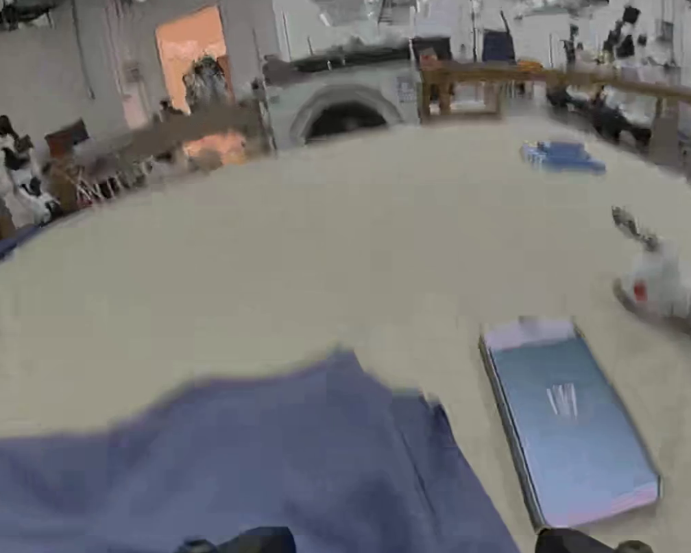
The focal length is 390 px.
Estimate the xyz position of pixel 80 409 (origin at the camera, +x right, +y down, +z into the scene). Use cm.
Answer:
(-26.2, 10.9, 31.1)

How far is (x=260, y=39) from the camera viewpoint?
224.05 inches

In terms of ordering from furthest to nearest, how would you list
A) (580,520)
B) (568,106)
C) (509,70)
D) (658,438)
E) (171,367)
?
(568,106) → (509,70) → (171,367) → (658,438) → (580,520)

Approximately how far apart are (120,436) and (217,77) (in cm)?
189.9

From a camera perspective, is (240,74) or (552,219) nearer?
(552,219)

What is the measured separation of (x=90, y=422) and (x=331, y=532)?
0.260 meters

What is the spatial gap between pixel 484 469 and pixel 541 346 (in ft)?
0.348

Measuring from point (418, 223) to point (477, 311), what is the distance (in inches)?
7.76

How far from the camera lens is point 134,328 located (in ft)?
1.351

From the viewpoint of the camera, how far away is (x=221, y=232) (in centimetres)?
60.0

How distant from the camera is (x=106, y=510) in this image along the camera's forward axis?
19.3 centimetres

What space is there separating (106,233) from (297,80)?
3.332ft

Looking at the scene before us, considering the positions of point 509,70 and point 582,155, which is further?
point 509,70

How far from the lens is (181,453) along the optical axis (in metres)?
0.224

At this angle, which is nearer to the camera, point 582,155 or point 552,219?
point 552,219

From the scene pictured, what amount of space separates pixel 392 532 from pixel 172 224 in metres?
0.701

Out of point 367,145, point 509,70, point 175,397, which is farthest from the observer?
point 509,70

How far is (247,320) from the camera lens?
1.211ft

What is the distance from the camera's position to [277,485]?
0.632 feet

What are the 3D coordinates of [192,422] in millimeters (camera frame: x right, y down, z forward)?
(-109, 95, 247)

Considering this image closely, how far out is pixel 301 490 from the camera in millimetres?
186

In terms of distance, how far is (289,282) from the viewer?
415 millimetres

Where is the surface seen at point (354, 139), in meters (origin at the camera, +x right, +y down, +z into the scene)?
(0.014, -0.385, 1.070)
